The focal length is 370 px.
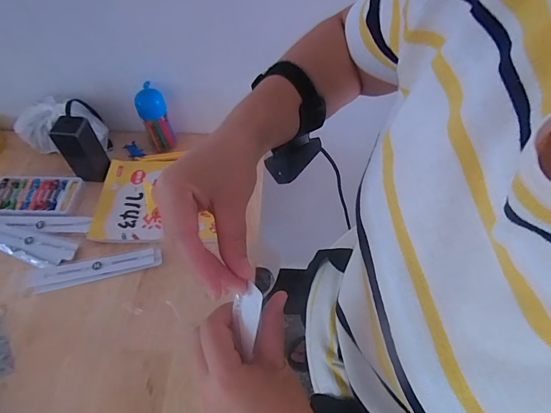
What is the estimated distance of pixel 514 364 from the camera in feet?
0.561

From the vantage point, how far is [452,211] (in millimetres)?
213

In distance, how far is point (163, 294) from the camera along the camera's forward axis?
601 mm

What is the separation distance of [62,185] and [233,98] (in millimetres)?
401

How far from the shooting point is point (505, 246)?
190 mm

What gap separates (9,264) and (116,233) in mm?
181

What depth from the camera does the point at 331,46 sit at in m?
0.374

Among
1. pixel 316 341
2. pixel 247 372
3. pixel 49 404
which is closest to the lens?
pixel 247 372

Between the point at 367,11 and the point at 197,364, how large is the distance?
492 millimetres

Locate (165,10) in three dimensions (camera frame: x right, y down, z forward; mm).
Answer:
(-189, -338, 639)

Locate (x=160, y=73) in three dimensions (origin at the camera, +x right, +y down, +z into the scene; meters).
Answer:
(-0.233, -0.270, 0.755)

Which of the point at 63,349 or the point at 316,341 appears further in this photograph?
the point at 63,349

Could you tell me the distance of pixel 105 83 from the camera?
73.8cm

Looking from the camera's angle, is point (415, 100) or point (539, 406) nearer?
point (539, 406)

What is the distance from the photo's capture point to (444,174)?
8.57 inches

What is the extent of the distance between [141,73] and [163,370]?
553mm

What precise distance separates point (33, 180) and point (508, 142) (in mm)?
785

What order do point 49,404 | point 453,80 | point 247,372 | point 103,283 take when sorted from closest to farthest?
point 453,80, point 247,372, point 49,404, point 103,283

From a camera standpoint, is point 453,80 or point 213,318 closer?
point 453,80

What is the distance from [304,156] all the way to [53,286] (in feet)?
1.569

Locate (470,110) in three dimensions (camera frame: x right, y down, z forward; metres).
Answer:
(0.109, -0.054, 0.207)

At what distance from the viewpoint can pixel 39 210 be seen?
676 millimetres

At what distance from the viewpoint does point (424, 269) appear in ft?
0.723
